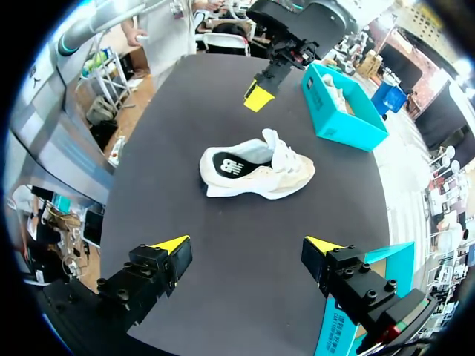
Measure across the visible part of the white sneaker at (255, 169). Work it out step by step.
Actual size ≈ 22.0 cm
Edges: (207, 185), (298, 155)
Size in pixels = √((298 - 207)² + (185 - 155)²) = 96 px
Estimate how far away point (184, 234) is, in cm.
33.0
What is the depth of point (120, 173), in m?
0.355
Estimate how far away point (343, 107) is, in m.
0.470
